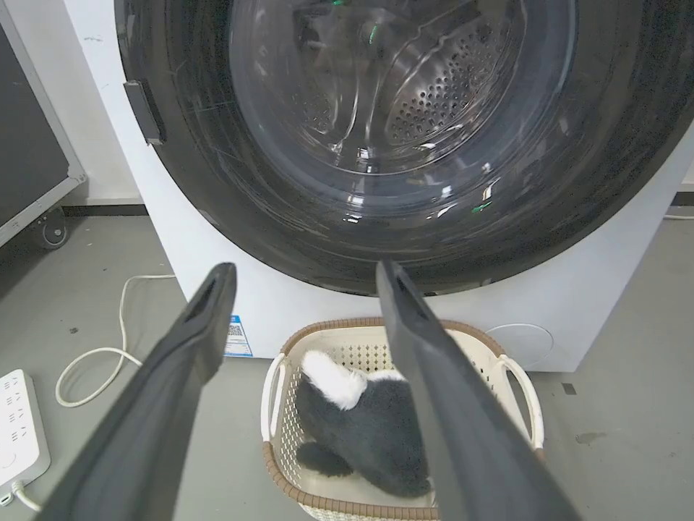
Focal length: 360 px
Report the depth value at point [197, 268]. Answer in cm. Maybe 48.8cm.
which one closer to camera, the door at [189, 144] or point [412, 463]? Should be the door at [189, 144].
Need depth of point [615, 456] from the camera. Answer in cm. Maybe 50.9cm.
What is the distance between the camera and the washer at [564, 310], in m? Estimated at 0.491m.
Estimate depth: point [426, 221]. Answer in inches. 15.4in.
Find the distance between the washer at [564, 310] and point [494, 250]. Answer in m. It comes to 0.191m.
